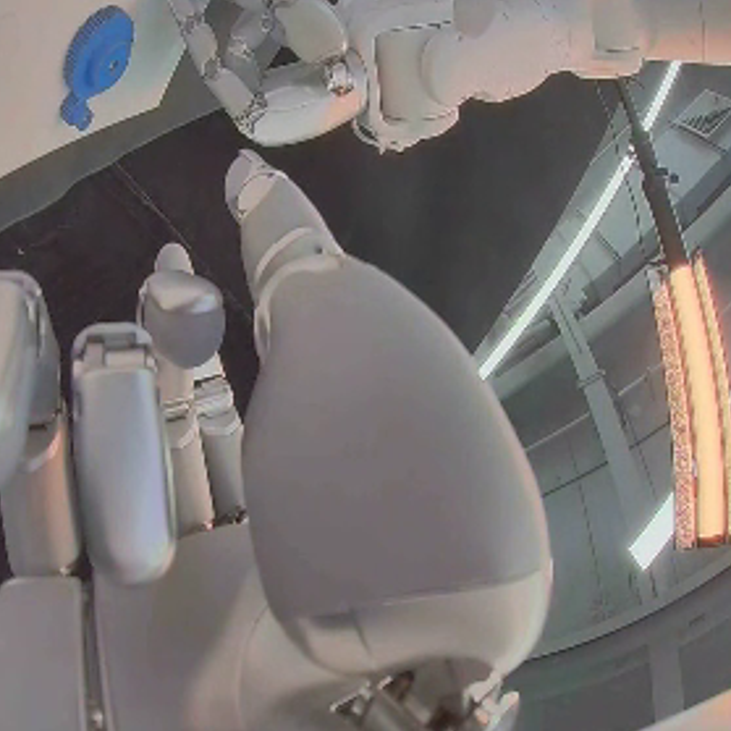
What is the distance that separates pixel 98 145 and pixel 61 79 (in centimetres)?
12.4

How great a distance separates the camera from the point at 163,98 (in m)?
0.319

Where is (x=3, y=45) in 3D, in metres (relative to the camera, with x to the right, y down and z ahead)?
(-0.182, -0.134, 0.083)

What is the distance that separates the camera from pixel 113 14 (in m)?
0.143

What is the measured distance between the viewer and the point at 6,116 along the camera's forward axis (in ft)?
0.379

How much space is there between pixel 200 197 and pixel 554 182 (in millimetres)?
1043

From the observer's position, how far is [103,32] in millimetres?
143

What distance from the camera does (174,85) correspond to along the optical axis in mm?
323

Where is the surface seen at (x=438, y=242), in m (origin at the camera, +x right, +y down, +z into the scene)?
(0.222, -0.281, 1.013)

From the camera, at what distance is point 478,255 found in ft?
3.493

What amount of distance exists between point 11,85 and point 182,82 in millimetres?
274

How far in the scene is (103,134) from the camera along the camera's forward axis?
9.77 inches

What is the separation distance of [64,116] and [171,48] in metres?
0.147

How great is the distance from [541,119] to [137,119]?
104.6 cm

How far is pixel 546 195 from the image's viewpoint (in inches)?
39.59

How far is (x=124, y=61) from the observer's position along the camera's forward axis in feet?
0.576

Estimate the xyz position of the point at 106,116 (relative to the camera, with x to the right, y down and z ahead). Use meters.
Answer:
(-0.234, -0.186, 0.231)
